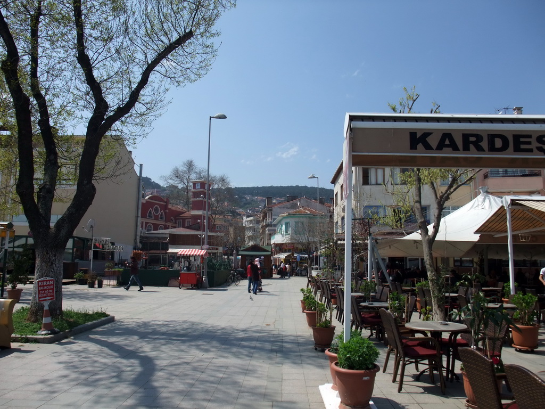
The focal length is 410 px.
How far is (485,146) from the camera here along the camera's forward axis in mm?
4902

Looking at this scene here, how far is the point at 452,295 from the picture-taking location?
38.4 ft

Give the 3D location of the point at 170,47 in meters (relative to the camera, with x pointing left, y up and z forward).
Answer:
(2.65, 4.06, 10.66)

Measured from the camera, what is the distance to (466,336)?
598 centimetres

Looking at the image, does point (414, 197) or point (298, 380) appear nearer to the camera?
point (298, 380)

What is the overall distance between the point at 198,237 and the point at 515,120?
45680 millimetres

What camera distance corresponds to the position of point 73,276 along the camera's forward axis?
26594 millimetres

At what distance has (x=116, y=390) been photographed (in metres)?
5.32

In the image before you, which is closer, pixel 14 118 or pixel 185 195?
pixel 14 118

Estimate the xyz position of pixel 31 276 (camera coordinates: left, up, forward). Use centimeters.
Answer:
(1504, -449, 2567)

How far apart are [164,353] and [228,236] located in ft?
157

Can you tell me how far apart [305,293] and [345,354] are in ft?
19.7

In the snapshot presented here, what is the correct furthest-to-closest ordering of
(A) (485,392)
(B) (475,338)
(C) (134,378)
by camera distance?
(C) (134,378) → (B) (475,338) → (A) (485,392)

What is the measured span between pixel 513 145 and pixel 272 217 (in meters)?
69.7

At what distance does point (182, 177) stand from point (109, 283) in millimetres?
45687

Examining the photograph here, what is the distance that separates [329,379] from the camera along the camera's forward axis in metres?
5.97

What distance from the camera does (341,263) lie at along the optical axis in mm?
20688

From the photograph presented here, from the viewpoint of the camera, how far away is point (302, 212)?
5441 cm

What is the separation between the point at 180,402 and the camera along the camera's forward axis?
4.91 meters

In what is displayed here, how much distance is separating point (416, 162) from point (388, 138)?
23.4 inches

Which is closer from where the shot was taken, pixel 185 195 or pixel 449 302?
pixel 449 302

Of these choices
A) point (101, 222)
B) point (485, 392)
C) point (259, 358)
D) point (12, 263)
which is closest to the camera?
point (485, 392)

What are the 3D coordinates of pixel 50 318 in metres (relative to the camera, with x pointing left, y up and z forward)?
(4.52, -2.31, 8.38)
